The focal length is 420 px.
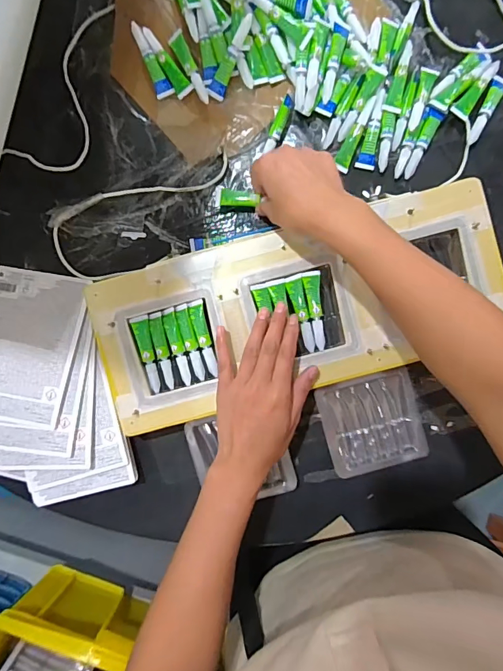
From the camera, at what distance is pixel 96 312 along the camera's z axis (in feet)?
1.487

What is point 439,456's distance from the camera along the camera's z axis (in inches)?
18.38

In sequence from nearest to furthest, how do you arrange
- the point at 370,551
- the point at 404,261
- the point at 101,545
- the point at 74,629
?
1. the point at 404,261
2. the point at 370,551
3. the point at 74,629
4. the point at 101,545

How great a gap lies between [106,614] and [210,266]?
518 mm

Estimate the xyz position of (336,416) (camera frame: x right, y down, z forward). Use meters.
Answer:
(0.095, 0.089, 0.459)

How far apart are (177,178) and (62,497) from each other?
1.243 feet

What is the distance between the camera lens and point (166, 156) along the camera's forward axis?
1.576ft

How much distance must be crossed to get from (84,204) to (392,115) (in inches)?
13.76

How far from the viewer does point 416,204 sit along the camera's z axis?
42.8 cm

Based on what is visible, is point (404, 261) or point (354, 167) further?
point (354, 167)

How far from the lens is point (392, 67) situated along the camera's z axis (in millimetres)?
455

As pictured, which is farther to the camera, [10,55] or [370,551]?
[370,551]

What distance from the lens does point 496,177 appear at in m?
0.466

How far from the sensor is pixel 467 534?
19.03 inches

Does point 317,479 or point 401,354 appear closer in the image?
point 401,354

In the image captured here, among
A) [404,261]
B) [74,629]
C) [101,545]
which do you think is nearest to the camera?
[404,261]

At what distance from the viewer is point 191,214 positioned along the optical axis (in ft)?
1.580

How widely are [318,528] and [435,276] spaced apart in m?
0.318

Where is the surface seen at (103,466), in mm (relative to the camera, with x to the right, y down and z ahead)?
(-160, 143, 465)

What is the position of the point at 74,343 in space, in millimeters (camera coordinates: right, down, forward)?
(-195, 10, 472)

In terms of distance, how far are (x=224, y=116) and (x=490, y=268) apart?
0.327m

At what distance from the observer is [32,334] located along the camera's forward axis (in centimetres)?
47.7

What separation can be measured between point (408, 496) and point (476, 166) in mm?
382
